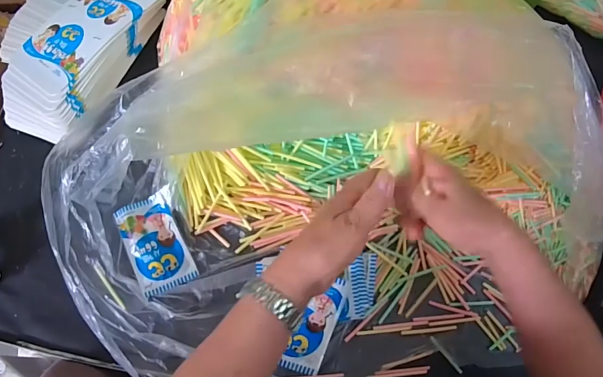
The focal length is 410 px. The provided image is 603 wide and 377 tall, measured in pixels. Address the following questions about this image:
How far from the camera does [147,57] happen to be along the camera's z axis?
0.554 m

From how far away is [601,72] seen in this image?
0.644 meters

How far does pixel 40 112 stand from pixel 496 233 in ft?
1.831

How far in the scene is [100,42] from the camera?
1.654 feet

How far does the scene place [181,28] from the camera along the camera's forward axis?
0.453 metres

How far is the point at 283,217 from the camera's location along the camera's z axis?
45.3 centimetres

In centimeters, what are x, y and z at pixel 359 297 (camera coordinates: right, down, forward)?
(6.3, 11.4, 42.3)

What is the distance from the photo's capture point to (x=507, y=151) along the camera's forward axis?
17.67 inches

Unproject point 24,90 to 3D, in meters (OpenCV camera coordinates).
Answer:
(-0.390, -0.148, 0.479)

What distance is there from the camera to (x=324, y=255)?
315mm

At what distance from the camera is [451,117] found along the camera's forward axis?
460mm

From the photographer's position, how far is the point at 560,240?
0.445 meters

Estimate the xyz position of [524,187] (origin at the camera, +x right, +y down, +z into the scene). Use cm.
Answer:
(27.3, -0.5, 45.0)
